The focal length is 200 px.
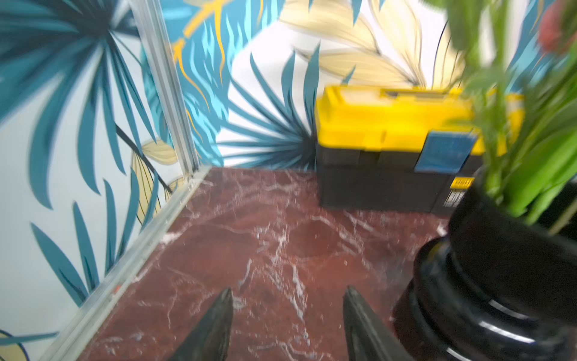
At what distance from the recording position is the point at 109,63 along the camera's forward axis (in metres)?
0.31

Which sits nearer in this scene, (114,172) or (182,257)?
(182,257)

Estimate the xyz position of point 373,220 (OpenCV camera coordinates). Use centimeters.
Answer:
(15.4, 6.9, 36.3)

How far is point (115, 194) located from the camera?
0.34m

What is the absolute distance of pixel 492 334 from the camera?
0.449ft

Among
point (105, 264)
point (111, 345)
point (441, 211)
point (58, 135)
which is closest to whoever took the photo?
point (111, 345)

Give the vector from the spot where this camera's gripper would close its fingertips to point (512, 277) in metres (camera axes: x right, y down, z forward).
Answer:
(0.134, 0.004, 0.025)

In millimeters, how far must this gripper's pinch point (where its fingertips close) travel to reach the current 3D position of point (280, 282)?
193

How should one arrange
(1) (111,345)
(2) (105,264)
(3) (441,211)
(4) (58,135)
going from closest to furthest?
1. (1) (111,345)
2. (4) (58,135)
3. (2) (105,264)
4. (3) (441,211)

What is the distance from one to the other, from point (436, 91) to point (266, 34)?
333 mm

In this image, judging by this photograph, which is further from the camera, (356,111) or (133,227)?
(133,227)

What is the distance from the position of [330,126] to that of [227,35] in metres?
0.28

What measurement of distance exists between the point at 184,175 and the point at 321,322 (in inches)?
17.32

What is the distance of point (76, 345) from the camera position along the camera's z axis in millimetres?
220

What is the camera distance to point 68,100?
0.26 m

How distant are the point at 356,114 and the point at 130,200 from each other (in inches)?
16.10

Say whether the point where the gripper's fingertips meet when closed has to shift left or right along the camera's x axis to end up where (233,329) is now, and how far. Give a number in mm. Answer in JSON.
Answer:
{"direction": "left", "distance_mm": 62}

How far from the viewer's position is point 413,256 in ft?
1.01

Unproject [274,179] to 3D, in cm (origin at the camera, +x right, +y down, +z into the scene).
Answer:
(-3.1, -0.1, 45.8)

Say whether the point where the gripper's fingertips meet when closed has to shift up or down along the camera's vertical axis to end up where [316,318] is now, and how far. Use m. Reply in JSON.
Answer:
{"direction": "down", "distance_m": 0.102}

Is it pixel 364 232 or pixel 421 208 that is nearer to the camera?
pixel 364 232

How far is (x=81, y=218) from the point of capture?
0.28 meters

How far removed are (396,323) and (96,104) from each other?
1.597 ft

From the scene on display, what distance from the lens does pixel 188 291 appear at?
260 mm

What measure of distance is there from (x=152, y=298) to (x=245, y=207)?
0.18 m

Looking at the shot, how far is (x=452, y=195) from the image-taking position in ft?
1.12

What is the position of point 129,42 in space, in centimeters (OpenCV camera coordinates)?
(-27.1, -22.0, 34.4)
